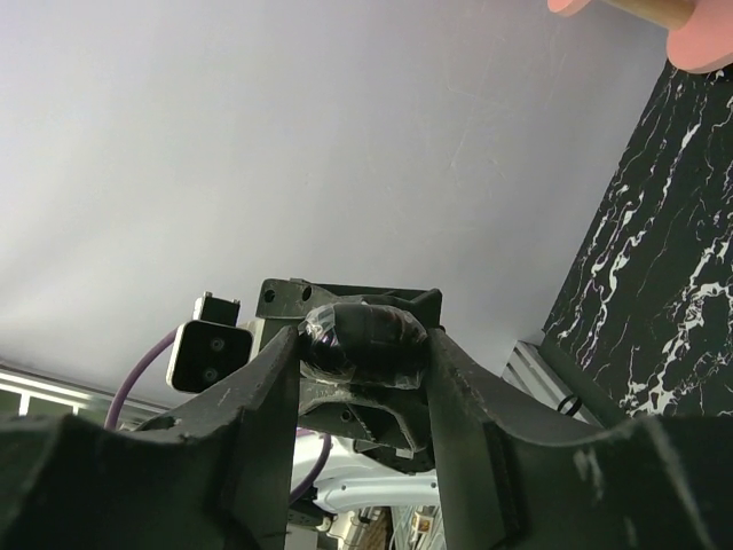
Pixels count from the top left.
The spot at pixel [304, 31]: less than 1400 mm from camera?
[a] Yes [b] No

[a] Yes

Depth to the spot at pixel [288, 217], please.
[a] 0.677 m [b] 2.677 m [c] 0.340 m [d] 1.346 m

[a] 0.677 m

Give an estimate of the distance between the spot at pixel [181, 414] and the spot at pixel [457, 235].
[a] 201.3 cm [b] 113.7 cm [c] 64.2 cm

[c] 64.2 cm

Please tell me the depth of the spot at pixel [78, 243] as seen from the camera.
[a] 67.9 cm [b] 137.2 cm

[a] 67.9 cm

